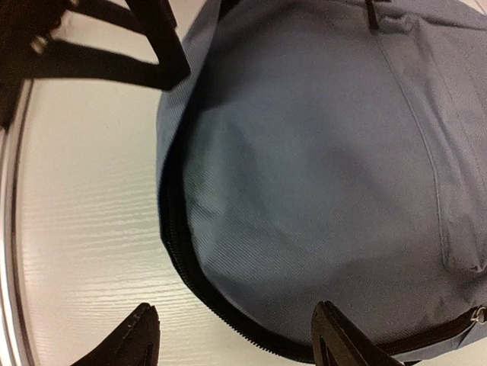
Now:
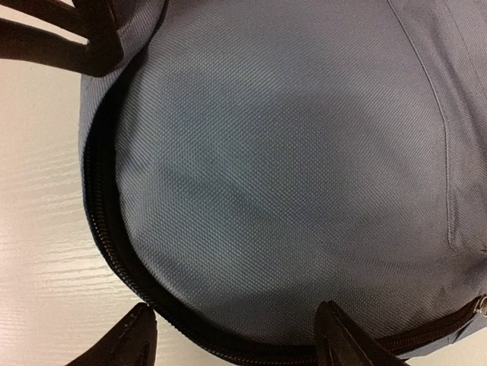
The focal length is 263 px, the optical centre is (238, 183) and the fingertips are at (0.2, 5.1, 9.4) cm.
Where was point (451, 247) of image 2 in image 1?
[446, 268]
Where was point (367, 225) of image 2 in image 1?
[374, 253]
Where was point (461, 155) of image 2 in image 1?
[450, 194]
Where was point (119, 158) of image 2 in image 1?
[189, 204]
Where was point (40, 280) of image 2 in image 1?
[119, 293]
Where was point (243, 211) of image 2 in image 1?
[285, 247]
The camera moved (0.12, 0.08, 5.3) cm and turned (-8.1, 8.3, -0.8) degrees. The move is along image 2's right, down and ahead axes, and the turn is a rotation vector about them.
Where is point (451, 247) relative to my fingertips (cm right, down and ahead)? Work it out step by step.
Match in image 1: (446, 268)
Lens distortion: large, but it mostly cancels out here
Corrected for the turn = (446, 268) rotated by (8.1, -8.3, 0.8) degrees = (384, 225)
Shift in x = 384 - 451 = -67 px
Pixels from centre = 384 - 238 = 146 px
Depth = (focal length × move right - pixels from centre × move ahead) / shift = (263 × 0.12 - 146 × 5.3) / (-67) = (31.56 - 773.8) / (-67) = -742.24 / (-67) = 11.1 cm
Right of the camera ≈ 12.0 cm
Down from the camera ≈ 3.6 cm
From the fingertips = (right, down, depth) - fingertips = (12.0, 3.6, 11.1) - (0.2, 5.1, 9.4) = (11.8, -1.5, 1.7) cm
Between the fingers? no
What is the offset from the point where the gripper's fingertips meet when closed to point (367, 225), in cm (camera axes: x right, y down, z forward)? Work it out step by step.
Match in image 1: (374, 253)
Lens distortion: too large to triangulate
Depth by eye ≈ 11.4 cm
Right of the camera ≈ 6.2 cm
Down from the camera ≈ 2.0 cm
From the fingertips = (right, down, depth) - fingertips = (6.2, 2.0, 11.4) - (0.2, 5.1, 9.4) = (6.0, -3.1, 2.0) cm
Between the fingers? no
